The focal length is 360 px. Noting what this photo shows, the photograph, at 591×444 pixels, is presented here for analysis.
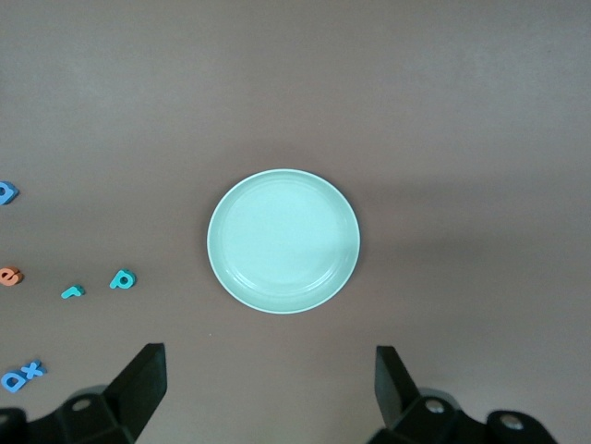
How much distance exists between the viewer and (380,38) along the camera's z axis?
0.431 metres

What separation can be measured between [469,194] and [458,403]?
350 millimetres

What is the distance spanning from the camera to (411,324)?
0.539 metres

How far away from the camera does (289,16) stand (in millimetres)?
420

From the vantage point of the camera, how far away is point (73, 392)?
0.544 metres

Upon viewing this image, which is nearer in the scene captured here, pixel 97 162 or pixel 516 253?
pixel 97 162

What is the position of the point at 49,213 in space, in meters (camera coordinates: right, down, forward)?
(-0.328, -0.013, 0.468)

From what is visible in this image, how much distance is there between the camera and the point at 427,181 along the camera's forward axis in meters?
0.482

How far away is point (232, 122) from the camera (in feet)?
1.473

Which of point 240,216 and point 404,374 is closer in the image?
point 404,374

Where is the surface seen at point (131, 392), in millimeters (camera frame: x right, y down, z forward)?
(-55, 56, 118)

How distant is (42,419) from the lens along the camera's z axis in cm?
10.7

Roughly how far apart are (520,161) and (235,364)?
0.501 metres

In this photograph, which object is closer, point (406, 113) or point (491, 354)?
point (406, 113)

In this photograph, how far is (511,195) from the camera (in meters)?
0.492

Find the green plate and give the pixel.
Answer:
[283,240]

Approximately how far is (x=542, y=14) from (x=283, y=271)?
18.05 inches

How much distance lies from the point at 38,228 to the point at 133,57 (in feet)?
0.850
